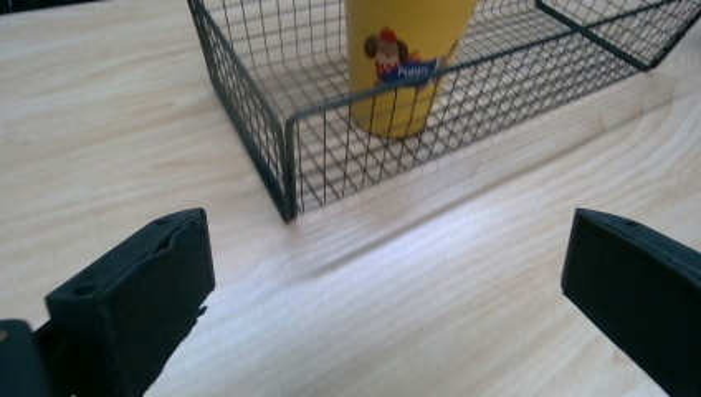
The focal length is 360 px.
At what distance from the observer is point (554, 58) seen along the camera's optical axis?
1.109 feet

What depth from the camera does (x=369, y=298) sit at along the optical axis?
0.190 meters

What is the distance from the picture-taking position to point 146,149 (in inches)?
9.33

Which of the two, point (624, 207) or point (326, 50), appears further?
point (326, 50)

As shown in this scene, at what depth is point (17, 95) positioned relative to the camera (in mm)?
259

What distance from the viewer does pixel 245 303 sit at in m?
0.183

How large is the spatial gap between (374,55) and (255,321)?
157 mm

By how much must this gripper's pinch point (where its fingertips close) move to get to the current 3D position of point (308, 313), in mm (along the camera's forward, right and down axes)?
(71, -31, 52)

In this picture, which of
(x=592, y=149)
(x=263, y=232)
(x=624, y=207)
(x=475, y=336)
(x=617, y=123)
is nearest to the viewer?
(x=475, y=336)

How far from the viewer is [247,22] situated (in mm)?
340

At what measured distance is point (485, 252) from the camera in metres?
0.211

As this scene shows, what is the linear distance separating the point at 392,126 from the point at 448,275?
0.105m

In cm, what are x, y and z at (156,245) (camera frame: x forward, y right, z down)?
(6.7, -3.6, 0.9)

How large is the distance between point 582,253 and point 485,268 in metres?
0.132

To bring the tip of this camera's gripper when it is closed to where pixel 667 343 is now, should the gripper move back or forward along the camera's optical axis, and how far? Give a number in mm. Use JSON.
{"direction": "back", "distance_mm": 50}

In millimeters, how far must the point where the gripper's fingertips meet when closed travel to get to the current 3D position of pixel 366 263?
94

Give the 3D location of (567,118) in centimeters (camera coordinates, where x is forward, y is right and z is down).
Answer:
(28.6, 17.6, -6.4)

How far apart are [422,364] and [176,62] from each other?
29.1cm

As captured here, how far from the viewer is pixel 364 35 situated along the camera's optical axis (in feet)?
0.650

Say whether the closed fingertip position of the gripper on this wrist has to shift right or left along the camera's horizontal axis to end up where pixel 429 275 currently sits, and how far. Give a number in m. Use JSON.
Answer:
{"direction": "right", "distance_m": 0.034}

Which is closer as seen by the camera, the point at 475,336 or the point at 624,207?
the point at 475,336

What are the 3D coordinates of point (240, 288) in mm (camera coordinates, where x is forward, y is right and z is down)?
(188, -57, 48)

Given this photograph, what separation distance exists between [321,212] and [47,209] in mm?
158

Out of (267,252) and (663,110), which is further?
(663,110)

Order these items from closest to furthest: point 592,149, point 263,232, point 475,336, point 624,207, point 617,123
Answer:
1. point 475,336
2. point 263,232
3. point 624,207
4. point 592,149
5. point 617,123

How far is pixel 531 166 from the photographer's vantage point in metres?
0.252

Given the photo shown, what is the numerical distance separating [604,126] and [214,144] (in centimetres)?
29.8
